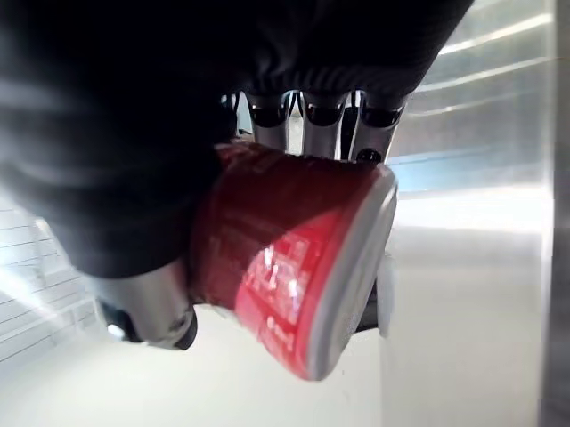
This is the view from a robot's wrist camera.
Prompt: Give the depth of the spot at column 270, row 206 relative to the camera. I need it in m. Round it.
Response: 0.07

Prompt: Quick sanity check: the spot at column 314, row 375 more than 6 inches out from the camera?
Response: No

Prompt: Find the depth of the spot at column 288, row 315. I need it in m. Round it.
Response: 0.07

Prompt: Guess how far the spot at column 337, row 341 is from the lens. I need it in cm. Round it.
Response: 7

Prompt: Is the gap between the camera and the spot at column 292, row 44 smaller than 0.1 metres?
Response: Yes

